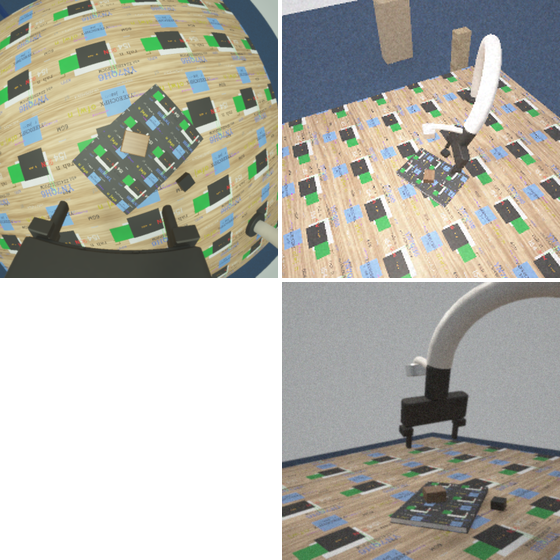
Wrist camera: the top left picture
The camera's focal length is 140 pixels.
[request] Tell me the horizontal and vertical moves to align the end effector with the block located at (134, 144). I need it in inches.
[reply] Right: 0.9 inches, then up: 0.6 inches.
